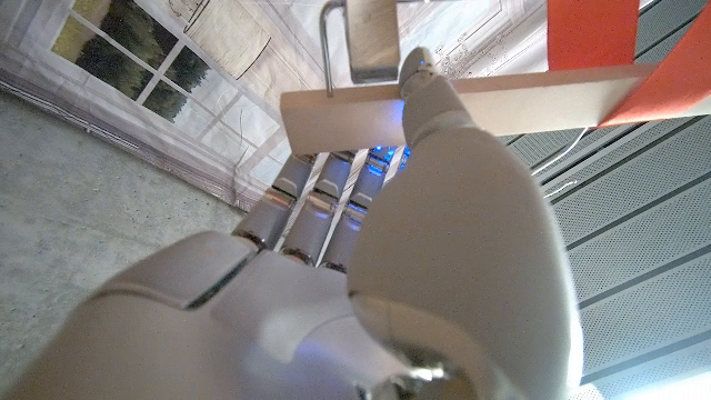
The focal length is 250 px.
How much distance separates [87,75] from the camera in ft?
1.526

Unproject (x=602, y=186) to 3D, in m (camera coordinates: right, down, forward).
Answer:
(1.078, -0.094, 1.096)

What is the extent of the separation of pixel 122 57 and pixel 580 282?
1561mm

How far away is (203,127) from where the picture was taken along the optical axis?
0.591 m

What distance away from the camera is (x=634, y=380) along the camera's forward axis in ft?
2.832

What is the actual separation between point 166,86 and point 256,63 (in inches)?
7.45

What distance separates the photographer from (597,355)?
925 millimetres

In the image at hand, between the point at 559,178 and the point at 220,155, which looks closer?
the point at 220,155

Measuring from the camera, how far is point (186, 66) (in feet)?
1.623

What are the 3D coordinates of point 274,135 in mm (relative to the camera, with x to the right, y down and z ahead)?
(-223, -179, 647)

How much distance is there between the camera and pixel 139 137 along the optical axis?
56.7cm

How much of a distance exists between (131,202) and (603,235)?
163.0 cm

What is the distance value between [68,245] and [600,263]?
1.622m

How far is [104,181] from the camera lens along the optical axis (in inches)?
21.85

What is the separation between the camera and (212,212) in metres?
0.759

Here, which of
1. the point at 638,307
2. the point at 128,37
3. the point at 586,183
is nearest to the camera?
the point at 128,37

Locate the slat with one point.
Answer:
(533,93)
